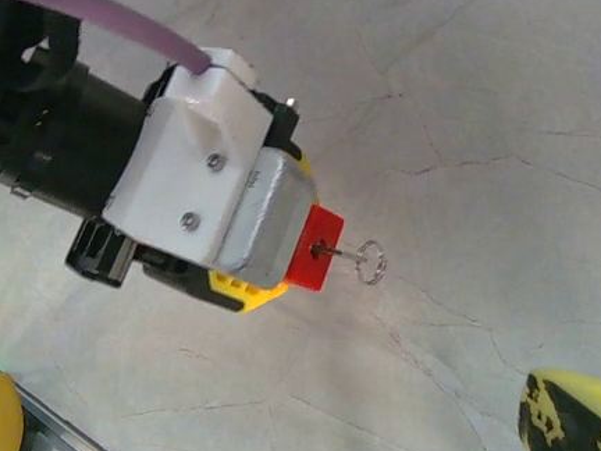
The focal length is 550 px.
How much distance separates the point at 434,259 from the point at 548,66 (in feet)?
0.368

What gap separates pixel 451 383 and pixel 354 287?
7.2 centimetres

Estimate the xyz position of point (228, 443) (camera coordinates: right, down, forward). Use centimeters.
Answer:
(-4.5, 13.6, 34.6)

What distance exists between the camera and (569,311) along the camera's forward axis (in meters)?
0.252

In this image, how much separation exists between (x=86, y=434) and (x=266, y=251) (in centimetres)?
34.1

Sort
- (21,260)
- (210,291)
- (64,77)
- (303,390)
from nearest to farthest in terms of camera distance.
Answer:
(64,77)
(210,291)
(303,390)
(21,260)

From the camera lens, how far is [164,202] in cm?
17.0

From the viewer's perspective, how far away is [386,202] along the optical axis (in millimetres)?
315

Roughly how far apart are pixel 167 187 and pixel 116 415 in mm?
304

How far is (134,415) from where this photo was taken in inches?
15.80

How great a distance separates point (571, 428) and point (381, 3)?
31.1 centimetres

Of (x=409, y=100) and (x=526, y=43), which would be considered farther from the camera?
(x=409, y=100)

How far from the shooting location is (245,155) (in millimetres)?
164

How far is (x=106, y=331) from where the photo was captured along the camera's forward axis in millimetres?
440

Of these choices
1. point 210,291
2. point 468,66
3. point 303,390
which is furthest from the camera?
point 303,390

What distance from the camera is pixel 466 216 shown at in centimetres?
28.7

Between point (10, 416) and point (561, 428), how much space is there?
3.45 inches

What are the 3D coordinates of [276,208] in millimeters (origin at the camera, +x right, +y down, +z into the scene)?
(-8, -5, 167)

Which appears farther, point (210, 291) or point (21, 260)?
point (21, 260)

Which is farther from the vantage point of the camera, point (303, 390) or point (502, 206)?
point (303, 390)

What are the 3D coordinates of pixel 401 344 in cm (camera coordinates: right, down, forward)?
(5.2, 6.2, 29.4)

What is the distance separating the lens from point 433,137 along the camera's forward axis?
1.003 feet

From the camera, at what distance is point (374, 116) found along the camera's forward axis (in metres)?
0.330
